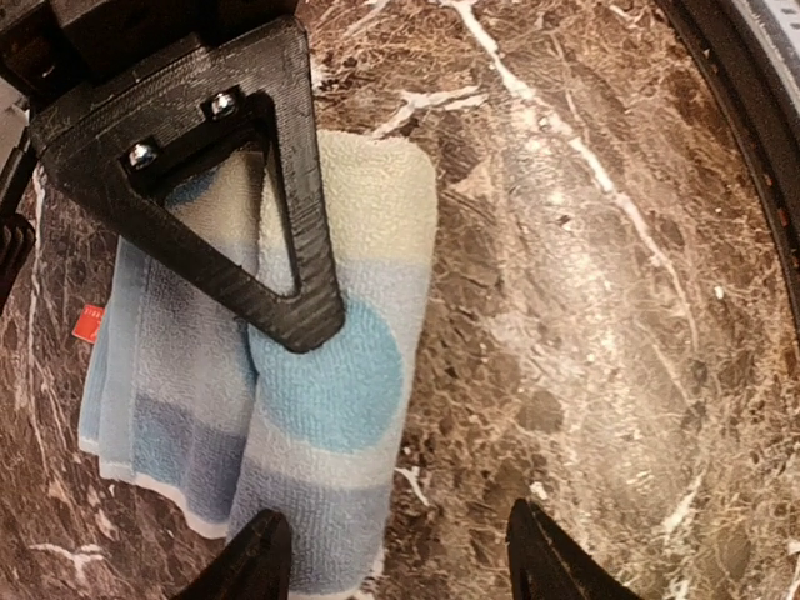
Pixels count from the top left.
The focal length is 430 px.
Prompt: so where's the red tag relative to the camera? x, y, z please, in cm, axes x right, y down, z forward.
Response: (-13.6, 1.1, 16.0)

